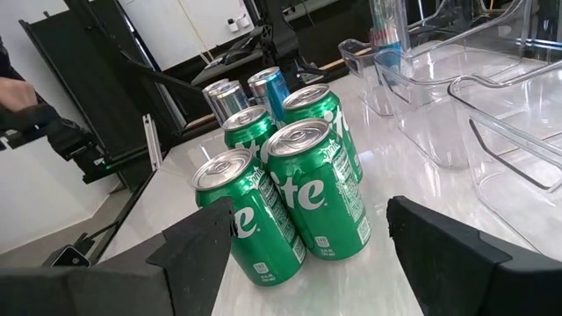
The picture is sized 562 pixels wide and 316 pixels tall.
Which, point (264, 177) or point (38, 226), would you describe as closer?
point (264, 177)

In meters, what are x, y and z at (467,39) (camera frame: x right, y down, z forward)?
(0.260, -0.169, 0.401)

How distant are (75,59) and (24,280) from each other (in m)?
3.14

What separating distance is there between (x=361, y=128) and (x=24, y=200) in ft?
10.92

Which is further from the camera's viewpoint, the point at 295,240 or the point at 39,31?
the point at 39,31

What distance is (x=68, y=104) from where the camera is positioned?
268.1 centimetres

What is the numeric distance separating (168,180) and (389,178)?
454 mm

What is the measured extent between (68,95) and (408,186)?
328.0cm

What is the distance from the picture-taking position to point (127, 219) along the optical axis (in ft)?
1.71

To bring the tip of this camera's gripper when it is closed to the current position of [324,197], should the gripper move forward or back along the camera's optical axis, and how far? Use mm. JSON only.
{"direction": "forward", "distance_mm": 112}

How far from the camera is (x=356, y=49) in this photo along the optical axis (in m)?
0.46

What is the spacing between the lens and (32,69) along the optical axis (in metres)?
2.48

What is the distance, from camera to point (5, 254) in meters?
2.76

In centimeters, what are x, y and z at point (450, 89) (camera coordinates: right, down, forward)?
(13.3, -5.6, 22.6)

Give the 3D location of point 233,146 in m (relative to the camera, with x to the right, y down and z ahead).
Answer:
(-0.056, -0.014, 0.314)

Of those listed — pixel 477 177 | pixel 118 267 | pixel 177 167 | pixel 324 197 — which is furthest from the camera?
pixel 177 167

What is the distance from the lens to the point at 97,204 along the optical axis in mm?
2811

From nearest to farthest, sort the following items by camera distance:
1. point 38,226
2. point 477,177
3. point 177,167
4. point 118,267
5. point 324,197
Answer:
point 118,267 → point 324,197 → point 477,177 → point 177,167 → point 38,226

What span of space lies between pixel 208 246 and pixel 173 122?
2.590ft

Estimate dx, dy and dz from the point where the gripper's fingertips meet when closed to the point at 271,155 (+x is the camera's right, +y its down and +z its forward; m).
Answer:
(-0.020, -0.021, 0.107)

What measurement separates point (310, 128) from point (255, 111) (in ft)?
0.38

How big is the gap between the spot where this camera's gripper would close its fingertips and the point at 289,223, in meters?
0.15

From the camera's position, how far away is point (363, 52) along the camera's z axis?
17.14 inches

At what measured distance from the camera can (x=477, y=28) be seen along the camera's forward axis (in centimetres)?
39.4

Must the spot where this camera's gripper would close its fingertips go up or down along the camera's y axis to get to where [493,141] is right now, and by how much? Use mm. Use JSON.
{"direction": "up", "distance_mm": 36}

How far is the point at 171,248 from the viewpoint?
2.60 inches

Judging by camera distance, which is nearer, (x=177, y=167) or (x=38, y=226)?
(x=177, y=167)
